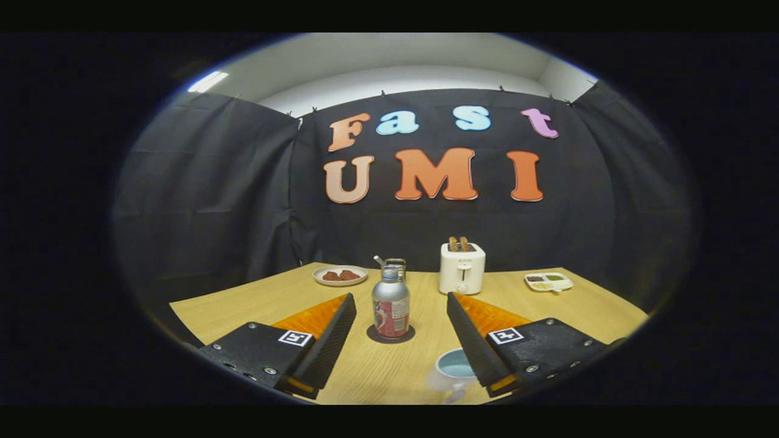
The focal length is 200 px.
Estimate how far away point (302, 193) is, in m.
1.22
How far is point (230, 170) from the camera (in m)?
0.82
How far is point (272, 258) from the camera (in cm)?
110.5
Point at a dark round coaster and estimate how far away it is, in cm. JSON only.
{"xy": [391, 339], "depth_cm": 35.6}
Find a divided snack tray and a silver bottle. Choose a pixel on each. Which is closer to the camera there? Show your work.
Divided snack tray: pixel (548, 281), depth ≈ 52.1 cm
Silver bottle: pixel (391, 307), depth ≈ 33.8 cm
Depths: 33.8 < 52.1
Answer: silver bottle
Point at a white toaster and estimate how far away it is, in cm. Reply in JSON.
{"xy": [462, 267], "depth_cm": 51.7}
